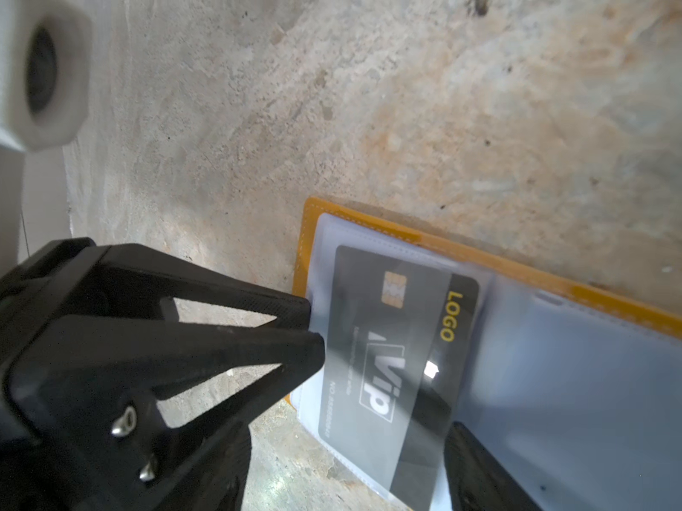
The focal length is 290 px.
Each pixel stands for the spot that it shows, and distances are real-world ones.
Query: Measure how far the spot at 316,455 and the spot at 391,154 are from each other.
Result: Around 15.1 centimetres
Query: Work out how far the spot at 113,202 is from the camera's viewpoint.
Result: Around 31.2 centimetres
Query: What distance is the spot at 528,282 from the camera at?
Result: Around 8.6 centimetres
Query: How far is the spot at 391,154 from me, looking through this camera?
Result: Around 11.1 centimetres
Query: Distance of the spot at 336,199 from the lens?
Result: Around 12.9 centimetres
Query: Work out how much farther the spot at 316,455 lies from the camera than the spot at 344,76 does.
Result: Around 3.5 centimetres
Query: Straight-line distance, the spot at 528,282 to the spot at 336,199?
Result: Around 7.9 centimetres
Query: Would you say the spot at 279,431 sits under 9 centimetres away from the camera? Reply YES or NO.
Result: NO
